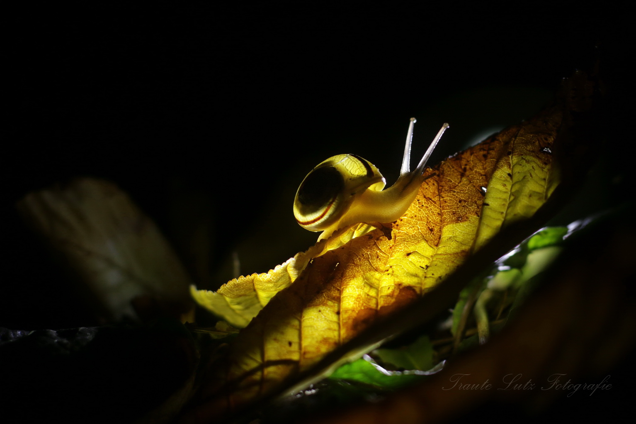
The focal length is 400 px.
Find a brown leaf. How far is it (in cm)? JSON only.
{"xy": [392, 261], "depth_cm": 7.4}
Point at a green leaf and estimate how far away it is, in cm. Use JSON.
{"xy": [373, 374], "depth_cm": 7.6}
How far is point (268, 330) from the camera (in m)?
0.073
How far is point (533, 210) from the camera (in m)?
0.072
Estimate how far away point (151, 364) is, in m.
0.073
